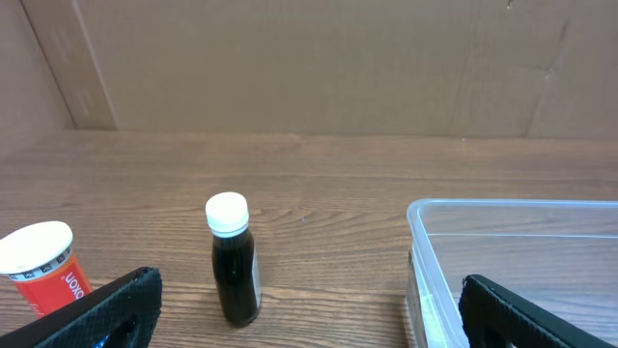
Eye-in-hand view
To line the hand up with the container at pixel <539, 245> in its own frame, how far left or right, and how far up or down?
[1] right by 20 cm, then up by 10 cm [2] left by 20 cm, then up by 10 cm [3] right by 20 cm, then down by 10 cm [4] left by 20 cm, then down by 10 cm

[3]

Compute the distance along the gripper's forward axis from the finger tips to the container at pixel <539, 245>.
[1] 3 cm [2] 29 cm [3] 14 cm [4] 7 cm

[3]

